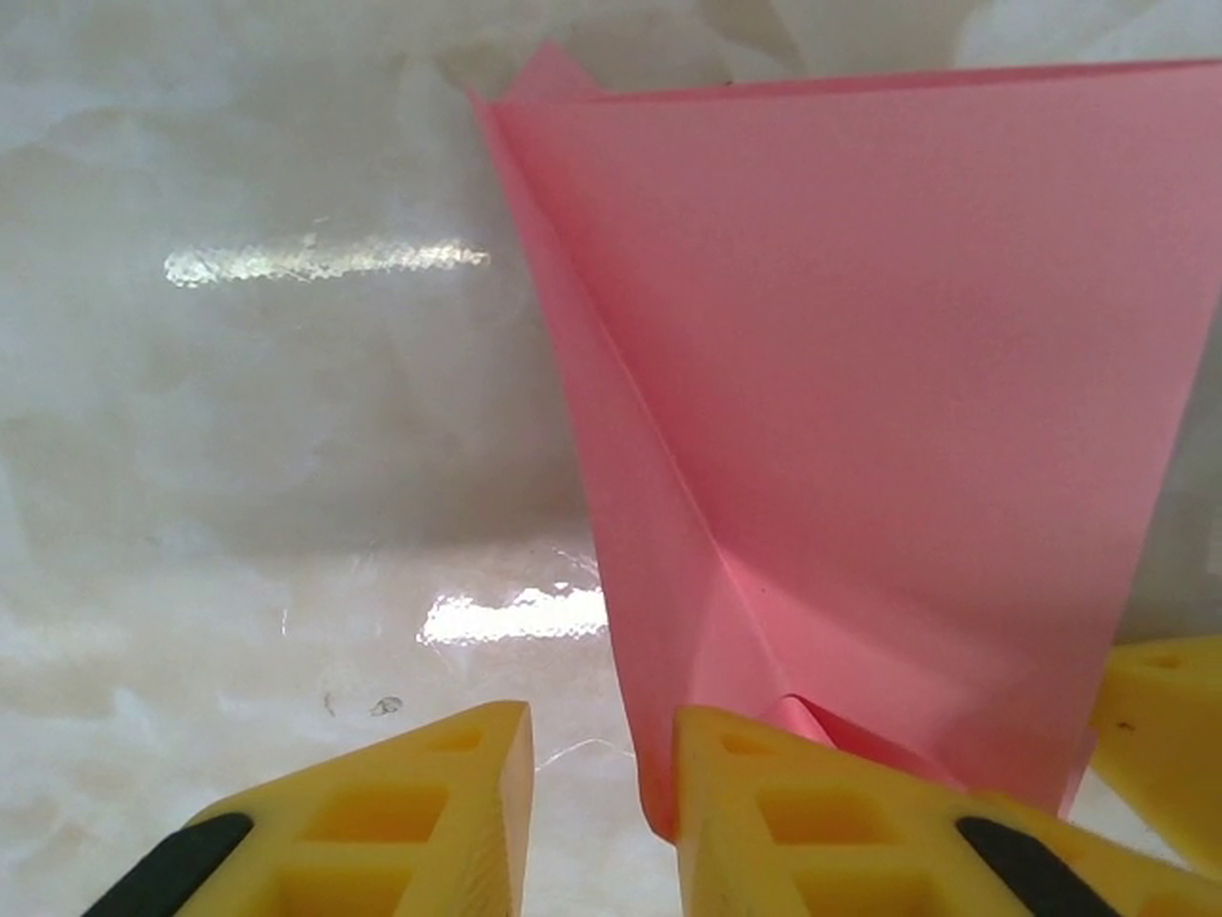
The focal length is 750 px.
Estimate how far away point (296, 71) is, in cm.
10.1
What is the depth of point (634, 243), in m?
0.11
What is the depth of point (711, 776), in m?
0.07
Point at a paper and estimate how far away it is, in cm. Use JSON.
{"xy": [862, 384], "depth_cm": 11.5}
